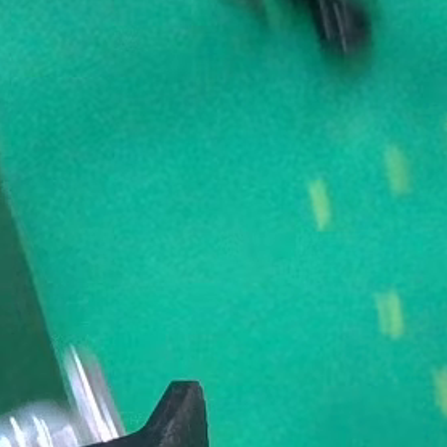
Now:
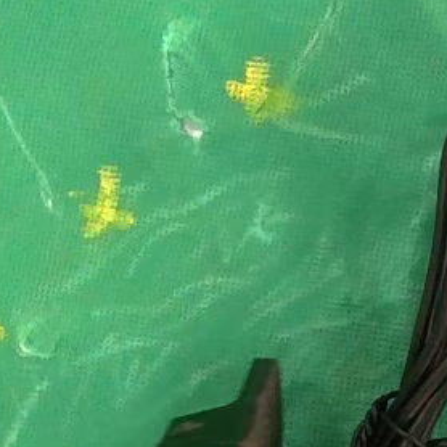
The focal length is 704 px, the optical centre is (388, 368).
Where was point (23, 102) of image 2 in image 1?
out of view
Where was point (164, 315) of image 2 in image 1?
out of view
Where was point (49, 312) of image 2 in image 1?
out of view
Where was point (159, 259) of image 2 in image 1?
out of view
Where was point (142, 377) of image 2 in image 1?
out of view
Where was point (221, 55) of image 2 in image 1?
out of view
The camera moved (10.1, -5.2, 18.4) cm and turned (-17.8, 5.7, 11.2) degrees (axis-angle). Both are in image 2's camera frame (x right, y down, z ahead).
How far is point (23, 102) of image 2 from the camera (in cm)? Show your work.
Same point in image 1: out of view, so can't triangulate
Depth by eye ≈ 15.4 cm
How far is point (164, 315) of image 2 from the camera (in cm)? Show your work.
Same point in image 1: out of view, so can't triangulate
Depth by eye ≈ 15.4 cm
